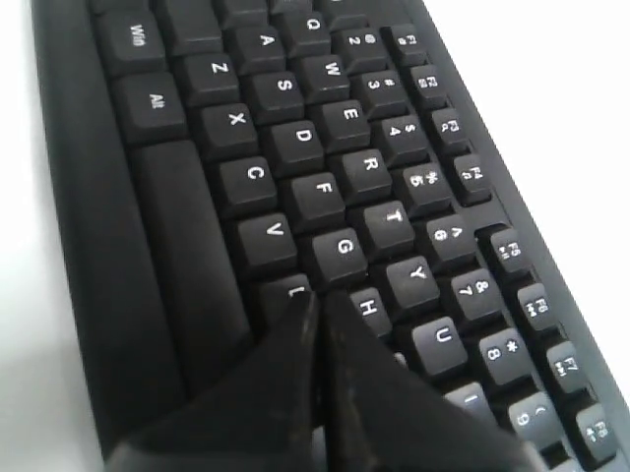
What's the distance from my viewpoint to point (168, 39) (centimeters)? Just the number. 15.5
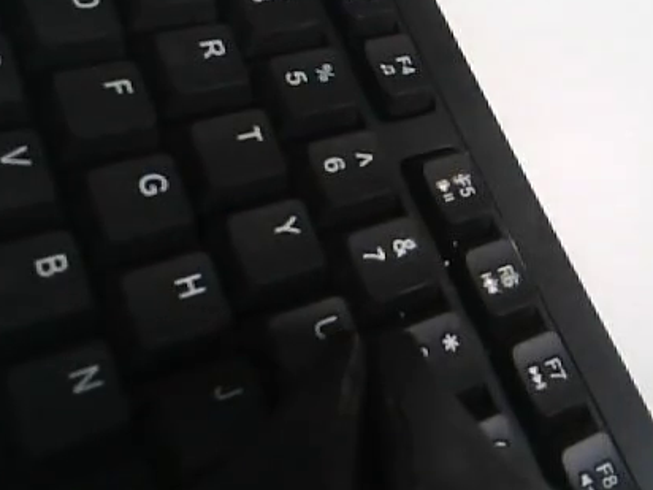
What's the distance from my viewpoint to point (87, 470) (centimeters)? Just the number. 11.6
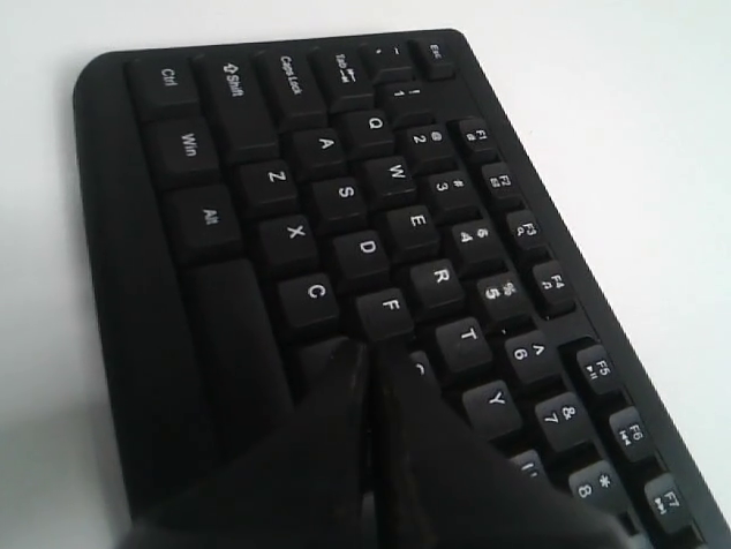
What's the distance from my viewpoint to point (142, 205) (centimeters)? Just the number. 15.5
